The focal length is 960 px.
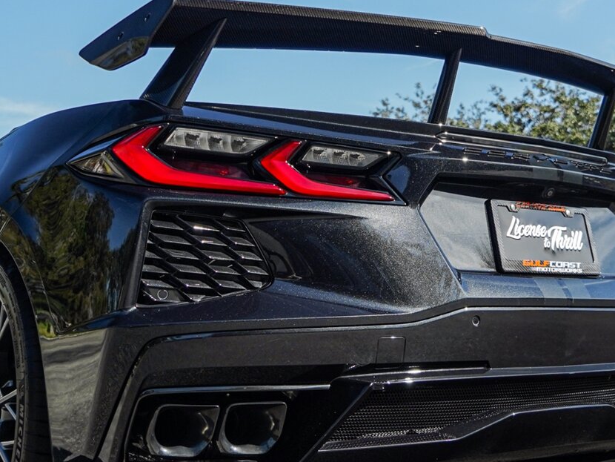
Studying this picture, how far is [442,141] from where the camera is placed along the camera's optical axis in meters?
2.59

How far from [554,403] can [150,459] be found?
1.09m

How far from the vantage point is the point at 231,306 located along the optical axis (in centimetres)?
220

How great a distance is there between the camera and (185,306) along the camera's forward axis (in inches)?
86.0

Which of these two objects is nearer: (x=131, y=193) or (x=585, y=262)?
(x=131, y=193)

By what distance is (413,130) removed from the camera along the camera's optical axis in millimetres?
2643

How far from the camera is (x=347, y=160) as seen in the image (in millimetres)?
2409

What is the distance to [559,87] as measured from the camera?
2386 cm

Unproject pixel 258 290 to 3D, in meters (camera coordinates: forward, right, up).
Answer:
(2.24, -0.11, -0.14)

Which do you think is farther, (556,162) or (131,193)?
(556,162)

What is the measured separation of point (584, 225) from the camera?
2.73 m

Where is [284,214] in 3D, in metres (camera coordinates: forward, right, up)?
(2.29, -0.06, 0.04)

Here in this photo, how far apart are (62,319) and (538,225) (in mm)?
1280

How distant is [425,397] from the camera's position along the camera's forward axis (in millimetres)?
2369

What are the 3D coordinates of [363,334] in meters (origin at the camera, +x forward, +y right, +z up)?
(2.26, 0.13, -0.24)

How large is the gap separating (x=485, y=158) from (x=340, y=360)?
73 centimetres

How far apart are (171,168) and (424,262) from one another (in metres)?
0.66

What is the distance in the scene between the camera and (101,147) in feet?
7.79

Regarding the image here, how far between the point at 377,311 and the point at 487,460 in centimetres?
56

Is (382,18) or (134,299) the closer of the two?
(134,299)

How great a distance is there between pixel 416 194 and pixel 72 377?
956 mm
